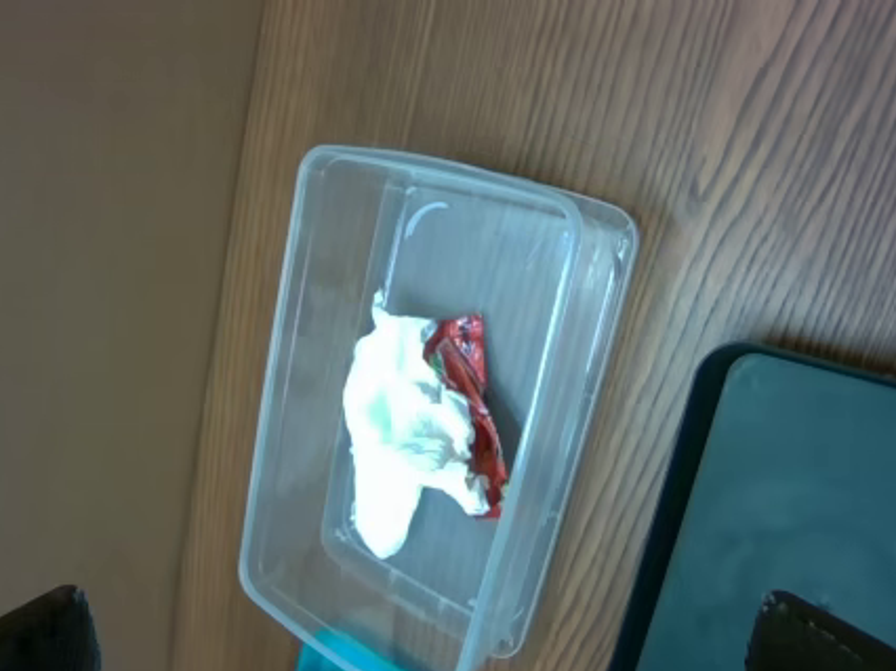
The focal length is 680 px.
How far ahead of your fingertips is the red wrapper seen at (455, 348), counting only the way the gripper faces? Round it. 36 centimeters in the pointing direction.
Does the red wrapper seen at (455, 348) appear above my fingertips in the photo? Yes.
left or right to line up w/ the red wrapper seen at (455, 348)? Confirmed: right.
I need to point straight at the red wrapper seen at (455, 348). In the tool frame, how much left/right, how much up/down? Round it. Move 2 centimeters to the right and 10 centimeters down.
